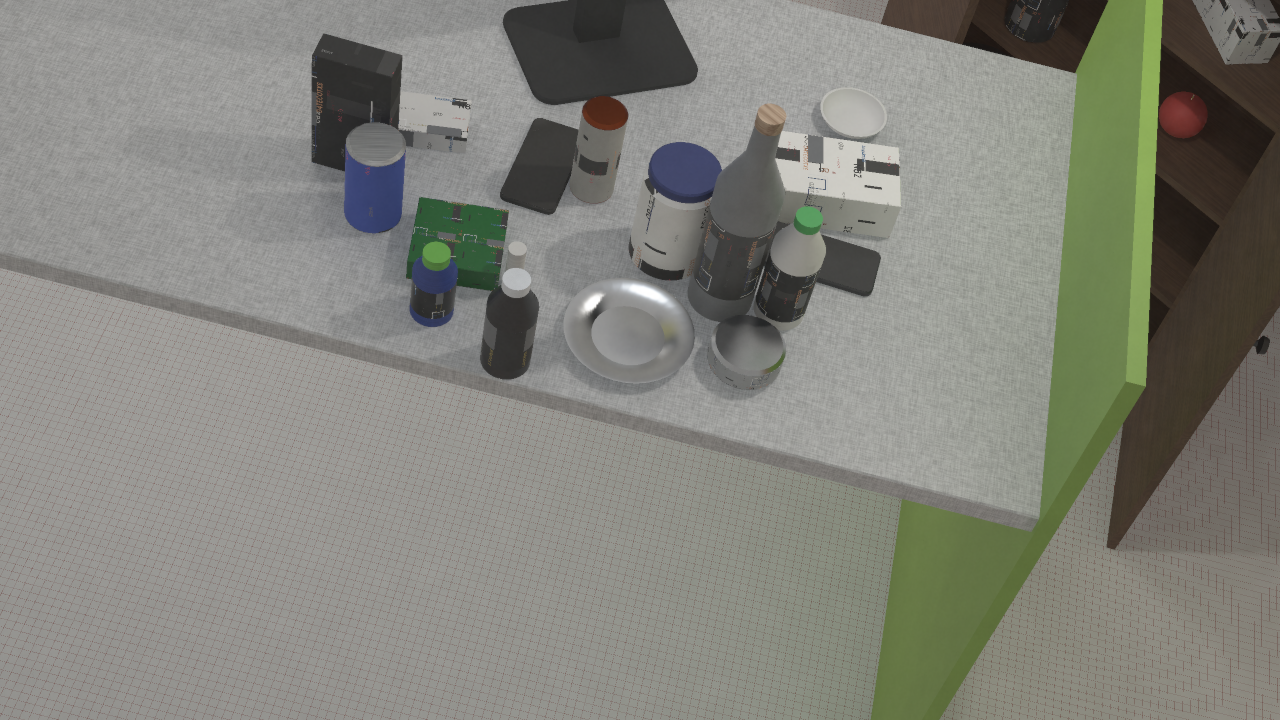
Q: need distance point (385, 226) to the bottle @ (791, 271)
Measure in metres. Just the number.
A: 0.47
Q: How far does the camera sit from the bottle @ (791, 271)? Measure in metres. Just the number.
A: 2.04
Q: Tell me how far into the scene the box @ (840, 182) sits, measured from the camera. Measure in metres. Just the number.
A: 2.19
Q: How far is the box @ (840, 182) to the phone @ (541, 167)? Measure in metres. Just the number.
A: 0.36
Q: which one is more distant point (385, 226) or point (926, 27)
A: point (926, 27)
